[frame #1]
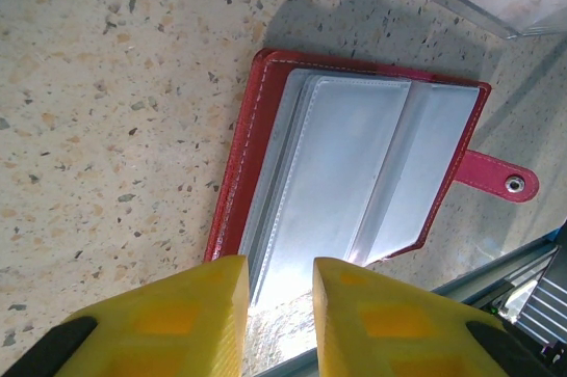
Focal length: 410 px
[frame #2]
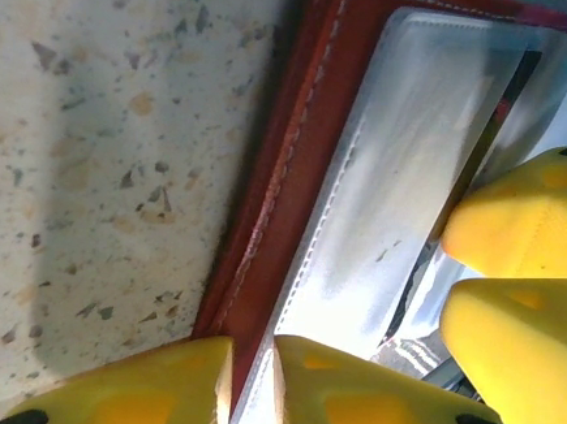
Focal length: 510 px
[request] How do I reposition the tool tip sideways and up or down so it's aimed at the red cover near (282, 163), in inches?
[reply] 0.2 inches right and 1.6 inches up in the end effector's frame.
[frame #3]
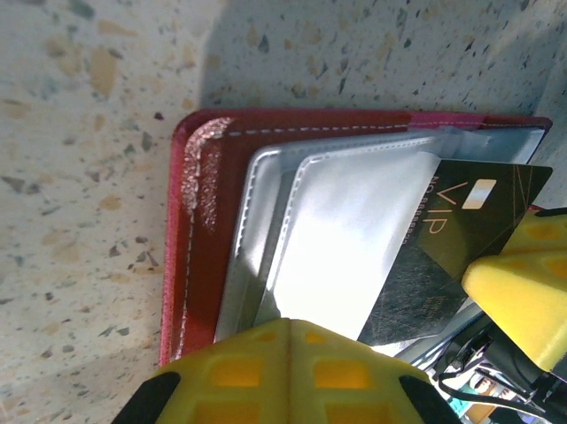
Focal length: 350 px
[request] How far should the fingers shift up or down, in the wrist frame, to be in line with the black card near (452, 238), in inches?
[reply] Approximately 0.4 inches up.
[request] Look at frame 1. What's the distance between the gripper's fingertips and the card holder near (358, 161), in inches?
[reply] Around 2.9 inches to the card holder near (358, 161).
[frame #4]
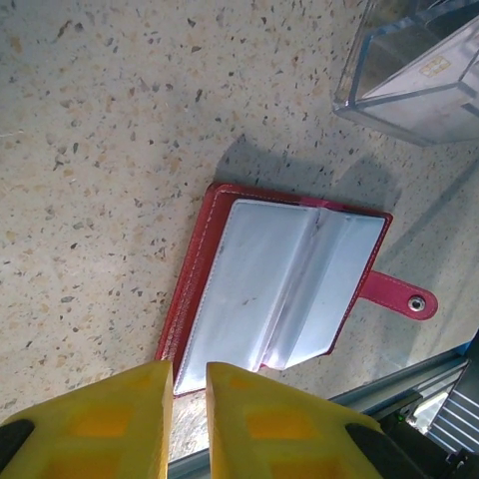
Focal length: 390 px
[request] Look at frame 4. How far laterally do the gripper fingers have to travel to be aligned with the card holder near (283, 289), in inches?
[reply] Roughly 1.9 inches right for the card holder near (283, 289).
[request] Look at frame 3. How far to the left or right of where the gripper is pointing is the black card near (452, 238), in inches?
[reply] Maybe 2.3 inches right.
